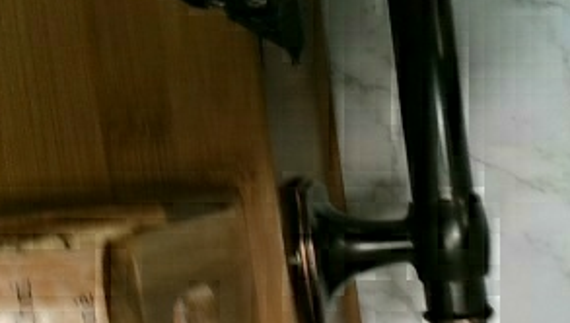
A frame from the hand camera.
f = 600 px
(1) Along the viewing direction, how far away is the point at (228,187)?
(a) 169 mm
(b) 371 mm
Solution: a
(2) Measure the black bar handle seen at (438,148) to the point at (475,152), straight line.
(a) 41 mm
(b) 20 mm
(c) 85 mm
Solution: c
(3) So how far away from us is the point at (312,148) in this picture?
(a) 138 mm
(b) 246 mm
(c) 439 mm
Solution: b
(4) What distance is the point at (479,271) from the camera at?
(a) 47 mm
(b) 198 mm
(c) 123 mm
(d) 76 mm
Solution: b
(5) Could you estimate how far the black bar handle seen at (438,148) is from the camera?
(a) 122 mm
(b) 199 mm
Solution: b
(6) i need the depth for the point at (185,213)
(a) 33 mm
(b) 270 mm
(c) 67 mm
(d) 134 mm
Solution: d
